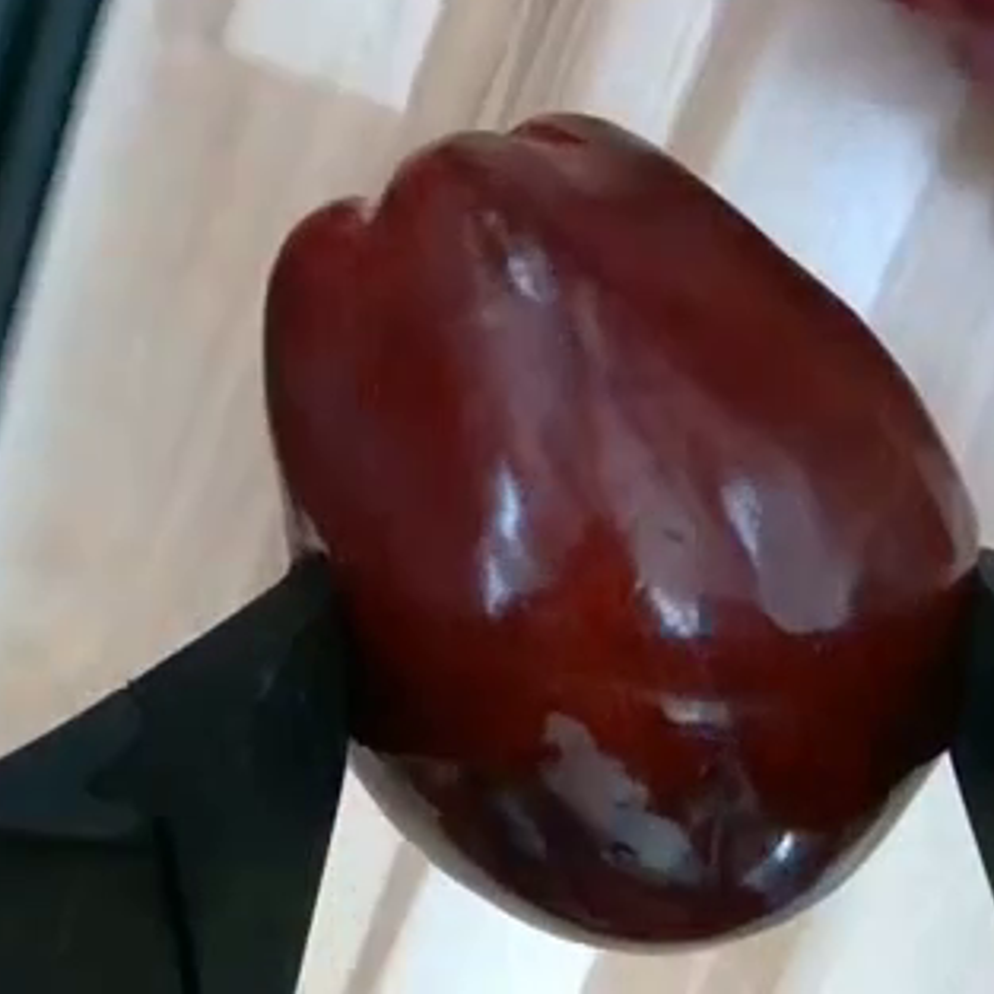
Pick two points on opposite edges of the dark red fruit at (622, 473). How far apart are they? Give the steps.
True size: about 9.1 cm
Edge pixels: (533, 120), (738, 930)
Size in pixels = sqrt((738 - 533)^2 + (930 - 120)^2) = 836 px
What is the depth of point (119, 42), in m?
0.196
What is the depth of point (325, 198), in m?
0.197
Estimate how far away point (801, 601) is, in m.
0.095
